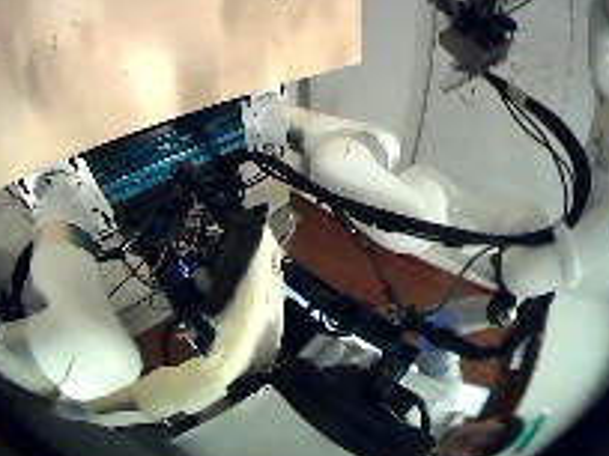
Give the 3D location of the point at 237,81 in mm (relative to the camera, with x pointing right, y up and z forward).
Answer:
(-126, 253, 338)

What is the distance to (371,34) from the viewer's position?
2.628 ft

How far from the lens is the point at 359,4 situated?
43.0 cm

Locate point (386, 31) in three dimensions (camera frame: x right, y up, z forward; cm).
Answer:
(42.3, 88.2, 75.0)

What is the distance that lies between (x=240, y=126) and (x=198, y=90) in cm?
15.6

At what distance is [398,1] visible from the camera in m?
0.608

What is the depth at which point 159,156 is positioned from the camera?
0.369m

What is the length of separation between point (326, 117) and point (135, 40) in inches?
13.62

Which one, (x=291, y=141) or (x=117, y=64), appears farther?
(x=291, y=141)

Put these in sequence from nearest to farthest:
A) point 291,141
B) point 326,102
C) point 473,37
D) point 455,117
point 473,37 → point 291,141 → point 455,117 → point 326,102

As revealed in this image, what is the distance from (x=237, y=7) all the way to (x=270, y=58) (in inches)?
4.96

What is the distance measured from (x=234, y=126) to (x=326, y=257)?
1.390m

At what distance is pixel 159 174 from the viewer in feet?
1.284

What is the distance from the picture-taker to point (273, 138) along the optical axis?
0.441m

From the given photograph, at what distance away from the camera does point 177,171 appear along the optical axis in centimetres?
40.5

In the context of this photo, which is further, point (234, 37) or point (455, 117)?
point (455, 117)

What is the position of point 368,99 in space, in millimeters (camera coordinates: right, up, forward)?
(372, 676, 1085)

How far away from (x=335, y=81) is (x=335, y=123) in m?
1.018

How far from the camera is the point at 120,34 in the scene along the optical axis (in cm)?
16.2

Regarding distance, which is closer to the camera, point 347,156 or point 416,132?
point 347,156

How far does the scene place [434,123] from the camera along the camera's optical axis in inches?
37.68

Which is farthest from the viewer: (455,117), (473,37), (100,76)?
(455,117)

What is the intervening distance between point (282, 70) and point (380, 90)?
0.857 metres
